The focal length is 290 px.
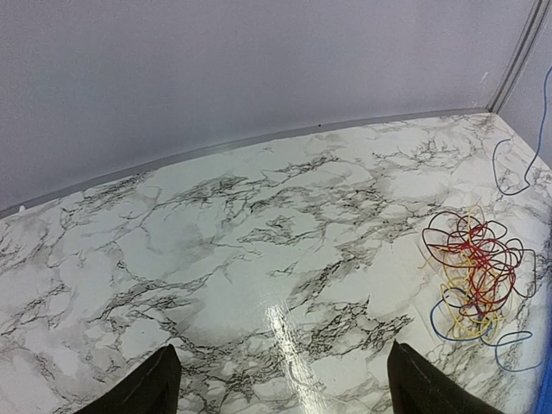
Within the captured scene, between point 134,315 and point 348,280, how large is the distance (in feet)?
0.79

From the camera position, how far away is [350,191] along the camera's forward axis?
0.39 m

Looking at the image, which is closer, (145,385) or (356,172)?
(145,385)

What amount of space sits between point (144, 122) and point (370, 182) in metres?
0.34

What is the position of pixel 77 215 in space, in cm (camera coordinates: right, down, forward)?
(-29.5, 0.3, 35.0)

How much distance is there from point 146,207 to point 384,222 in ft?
1.03

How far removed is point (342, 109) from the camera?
48.9 centimetres

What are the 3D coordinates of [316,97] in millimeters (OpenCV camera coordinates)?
(58, -190, 449)

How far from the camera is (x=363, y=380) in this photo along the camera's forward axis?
0.25 metres

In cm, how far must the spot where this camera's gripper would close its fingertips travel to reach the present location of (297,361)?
19.1

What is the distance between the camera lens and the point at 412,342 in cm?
27.0

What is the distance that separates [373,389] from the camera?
24.2 centimetres

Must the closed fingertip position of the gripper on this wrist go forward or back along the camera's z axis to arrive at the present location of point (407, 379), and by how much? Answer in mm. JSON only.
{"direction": "back", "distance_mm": 17}

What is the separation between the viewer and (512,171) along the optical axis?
452 mm

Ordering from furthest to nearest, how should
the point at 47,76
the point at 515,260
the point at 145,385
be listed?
1. the point at 515,260
2. the point at 47,76
3. the point at 145,385

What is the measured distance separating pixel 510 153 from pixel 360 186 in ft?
1.33

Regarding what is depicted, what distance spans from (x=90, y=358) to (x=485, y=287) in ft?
1.57

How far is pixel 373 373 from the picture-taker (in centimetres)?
25.1

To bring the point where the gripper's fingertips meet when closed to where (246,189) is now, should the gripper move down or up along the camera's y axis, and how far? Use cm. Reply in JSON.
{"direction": "up", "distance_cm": 8.5}

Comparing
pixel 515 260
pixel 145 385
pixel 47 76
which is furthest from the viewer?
pixel 515 260

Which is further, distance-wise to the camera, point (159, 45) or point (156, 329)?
point (159, 45)

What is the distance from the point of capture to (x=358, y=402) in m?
0.23

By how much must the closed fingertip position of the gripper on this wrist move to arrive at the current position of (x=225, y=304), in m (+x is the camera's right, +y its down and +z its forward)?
(-0.059, 0.043, 0.199)

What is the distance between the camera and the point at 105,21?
24.5 cm

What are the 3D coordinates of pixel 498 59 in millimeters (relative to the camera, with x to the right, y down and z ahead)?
(517, -365, 495)

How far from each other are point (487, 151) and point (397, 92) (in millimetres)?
224
